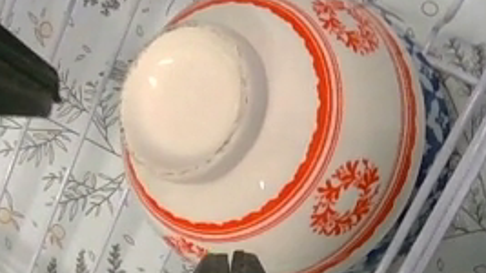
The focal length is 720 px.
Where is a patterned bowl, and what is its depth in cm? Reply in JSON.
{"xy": [286, 122], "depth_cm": 21.1}
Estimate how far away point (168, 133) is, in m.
0.22
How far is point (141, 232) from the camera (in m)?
0.34
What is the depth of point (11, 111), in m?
0.22
